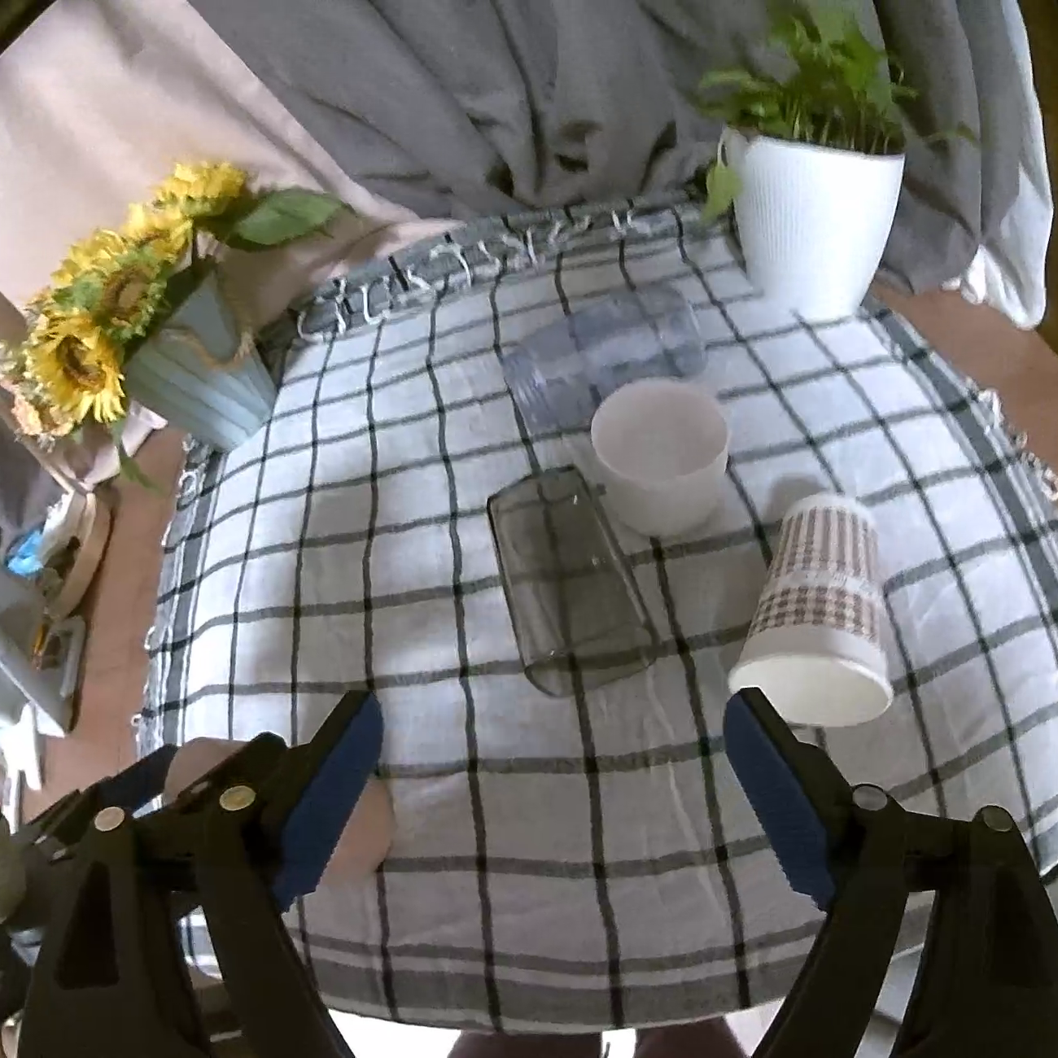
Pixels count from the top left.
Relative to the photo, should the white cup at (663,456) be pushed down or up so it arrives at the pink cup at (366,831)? down
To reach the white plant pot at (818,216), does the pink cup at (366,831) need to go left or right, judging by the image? right
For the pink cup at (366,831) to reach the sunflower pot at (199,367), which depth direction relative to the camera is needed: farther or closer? farther
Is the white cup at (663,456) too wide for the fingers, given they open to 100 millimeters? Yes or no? no
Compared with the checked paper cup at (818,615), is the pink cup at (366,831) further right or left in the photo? left
